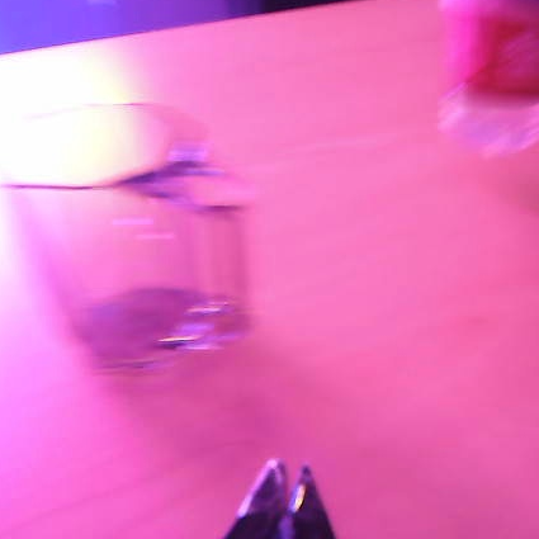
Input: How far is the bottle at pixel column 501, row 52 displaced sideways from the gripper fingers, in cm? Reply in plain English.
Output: The lateral shift required before the jaws line up with the bottle at pixel column 501, row 52 is 10.0 centimetres to the right.
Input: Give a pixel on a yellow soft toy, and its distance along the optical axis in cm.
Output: I don't see the yellow soft toy anywhere in the frame.
